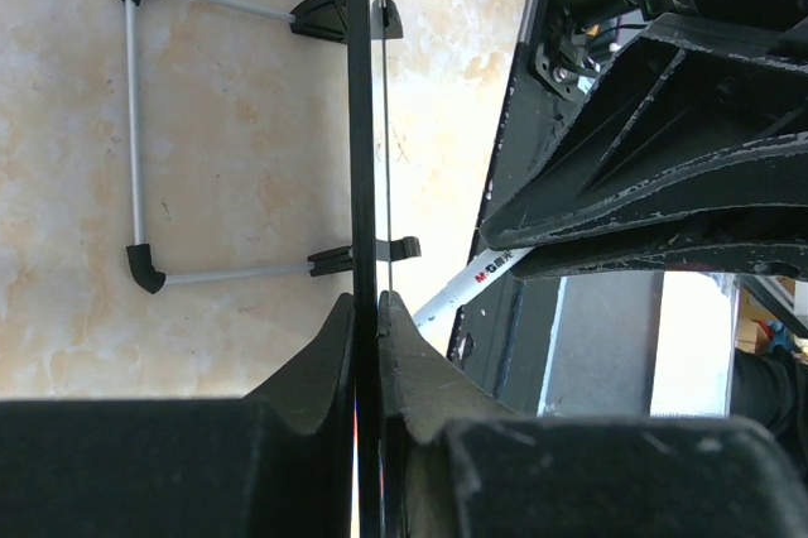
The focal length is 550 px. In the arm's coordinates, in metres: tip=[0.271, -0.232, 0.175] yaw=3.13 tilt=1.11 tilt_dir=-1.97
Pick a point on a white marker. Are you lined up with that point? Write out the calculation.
White marker: pixel (493, 263)
Going straight down, the gripper lands at: (176, 298)
Error right in the image ≈ 0.054 m
Error up in the image ≈ 0.014 m
Image right, in the arm's axes = (cos(yaw), sin(yaw)) = (cos(3.13), sin(3.13)) = (-1.000, 0.012)
Image up, in the arm's axes = (-sin(yaw), cos(yaw)) = (-0.012, -1.000)
Move = error right × image right + error up × image up = 0.054 × (-1.000, 0.012) + 0.014 × (-0.012, -1.000) = (-0.054, -0.013) m
Target = tip + move = (0.271, -0.232) + (-0.054, -0.013) = (0.217, -0.245) m
Length of the move = √((-0.054)² + (-0.013)²) = 0.056 m
Lined up (within 0.02 m)? 0.056 ≥ 0.02, so no
